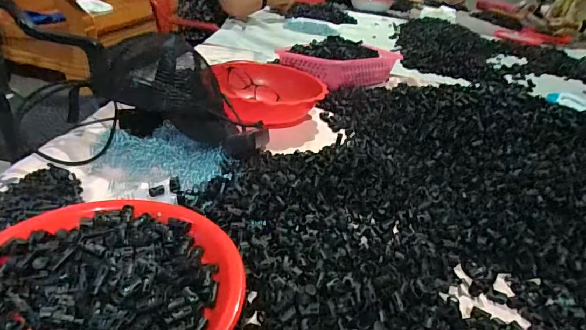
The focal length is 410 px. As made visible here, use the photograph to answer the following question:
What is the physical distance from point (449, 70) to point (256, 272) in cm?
101.2

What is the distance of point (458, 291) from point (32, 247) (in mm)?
457

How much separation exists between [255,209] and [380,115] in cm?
40.0

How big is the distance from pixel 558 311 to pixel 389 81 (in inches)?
28.40

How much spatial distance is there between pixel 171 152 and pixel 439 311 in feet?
1.417

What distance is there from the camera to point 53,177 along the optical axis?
533 mm

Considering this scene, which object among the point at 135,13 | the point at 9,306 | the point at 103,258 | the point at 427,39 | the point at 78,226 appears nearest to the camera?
the point at 9,306

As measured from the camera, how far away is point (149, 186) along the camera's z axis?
1.820 feet

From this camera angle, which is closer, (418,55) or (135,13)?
(418,55)

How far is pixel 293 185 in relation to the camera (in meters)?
0.541

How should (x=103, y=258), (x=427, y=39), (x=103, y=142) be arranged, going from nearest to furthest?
(x=103, y=258), (x=103, y=142), (x=427, y=39)

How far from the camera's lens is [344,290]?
41.5 cm

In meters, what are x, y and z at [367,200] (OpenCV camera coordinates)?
(0.104, 0.050, 0.574)

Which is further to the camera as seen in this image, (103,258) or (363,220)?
(363,220)

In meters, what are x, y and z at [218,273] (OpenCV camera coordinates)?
(-0.076, 0.110, 0.417)

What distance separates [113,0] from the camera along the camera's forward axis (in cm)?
225.9

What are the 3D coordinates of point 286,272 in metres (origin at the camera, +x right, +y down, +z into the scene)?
(-0.007, 0.114, 0.437)

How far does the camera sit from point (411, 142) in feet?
2.433

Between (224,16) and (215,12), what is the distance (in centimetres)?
3.3

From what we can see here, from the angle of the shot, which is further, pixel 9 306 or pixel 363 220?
pixel 363 220

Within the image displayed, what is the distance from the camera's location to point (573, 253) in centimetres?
49.6

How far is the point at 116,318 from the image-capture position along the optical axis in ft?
1.118

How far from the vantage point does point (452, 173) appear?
0.661 meters
